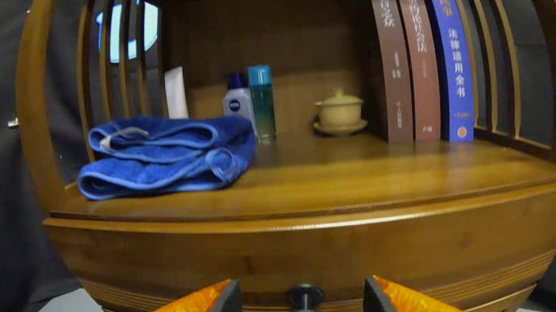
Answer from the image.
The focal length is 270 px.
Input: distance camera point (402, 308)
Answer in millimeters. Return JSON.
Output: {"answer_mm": 91}
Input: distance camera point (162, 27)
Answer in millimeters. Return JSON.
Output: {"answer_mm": 463}
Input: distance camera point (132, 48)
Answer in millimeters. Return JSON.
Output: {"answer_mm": 370}
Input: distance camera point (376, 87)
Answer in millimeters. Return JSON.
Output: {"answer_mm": 368}
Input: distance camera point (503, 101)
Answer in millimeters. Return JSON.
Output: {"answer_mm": 244}
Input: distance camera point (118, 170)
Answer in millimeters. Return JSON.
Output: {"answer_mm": 226}
